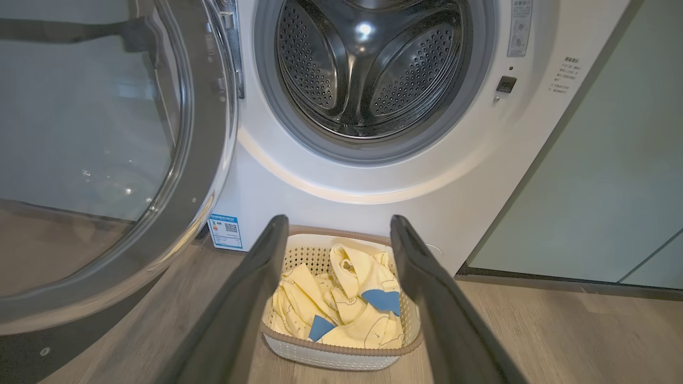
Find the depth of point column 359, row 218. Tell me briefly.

The distance between the lens and point column 359, row 218 is 21.2 inches.

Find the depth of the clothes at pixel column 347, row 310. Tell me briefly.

The distance between the lens and the clothes at pixel column 347, row 310 is 18.2 inches.

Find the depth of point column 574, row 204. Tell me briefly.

The distance between the lens and point column 574, row 204 is 18.7 inches.

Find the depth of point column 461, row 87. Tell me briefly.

The distance between the lens and point column 461, row 87 is 14.9 inches.

